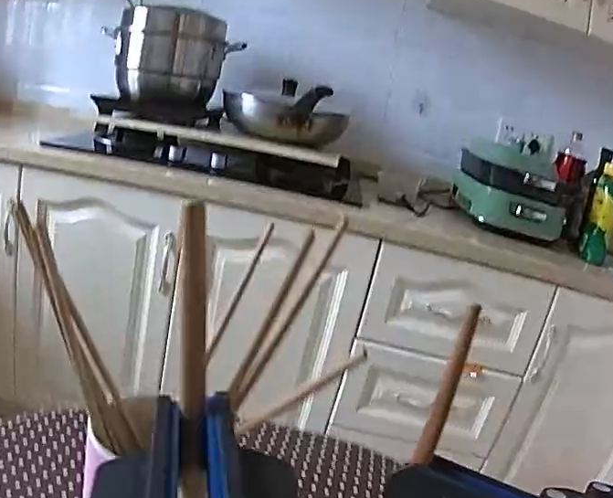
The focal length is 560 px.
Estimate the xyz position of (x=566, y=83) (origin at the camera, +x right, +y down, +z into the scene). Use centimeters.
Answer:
(82.8, -50.5, 157.3)

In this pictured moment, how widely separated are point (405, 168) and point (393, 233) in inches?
22.94

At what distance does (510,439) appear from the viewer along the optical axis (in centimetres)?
128.4

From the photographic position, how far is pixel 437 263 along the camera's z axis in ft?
3.768

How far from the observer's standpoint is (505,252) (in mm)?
1165

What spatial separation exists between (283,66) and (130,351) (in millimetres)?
923

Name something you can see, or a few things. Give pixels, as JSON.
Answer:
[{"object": "chopstick", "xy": [193, 299]}, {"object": "cup", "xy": [93, 451]}]

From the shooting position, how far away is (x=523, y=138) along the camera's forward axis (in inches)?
63.69

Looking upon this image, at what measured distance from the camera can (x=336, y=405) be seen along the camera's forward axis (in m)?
1.213

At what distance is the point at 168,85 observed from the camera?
1.253 meters

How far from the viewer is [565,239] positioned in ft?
4.799

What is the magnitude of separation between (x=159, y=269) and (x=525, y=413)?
938mm

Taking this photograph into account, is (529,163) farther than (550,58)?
No

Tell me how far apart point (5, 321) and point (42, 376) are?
184 millimetres

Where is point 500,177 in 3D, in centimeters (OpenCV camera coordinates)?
(45.6, -16.5, 125.8)

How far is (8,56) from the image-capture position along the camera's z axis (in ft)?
5.362

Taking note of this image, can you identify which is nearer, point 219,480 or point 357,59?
point 219,480

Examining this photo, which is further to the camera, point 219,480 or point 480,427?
point 480,427
